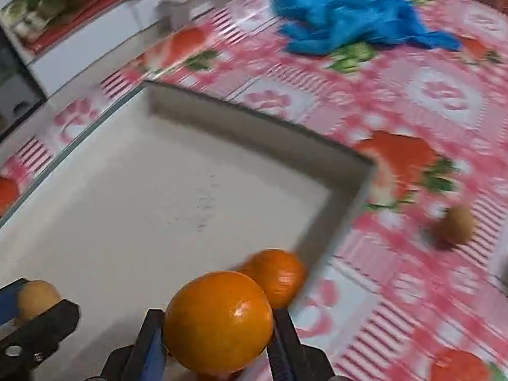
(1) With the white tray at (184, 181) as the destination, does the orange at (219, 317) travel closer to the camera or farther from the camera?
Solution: farther
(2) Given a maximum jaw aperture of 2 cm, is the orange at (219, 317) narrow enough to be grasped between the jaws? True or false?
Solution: False
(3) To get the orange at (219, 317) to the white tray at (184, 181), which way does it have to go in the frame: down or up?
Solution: up
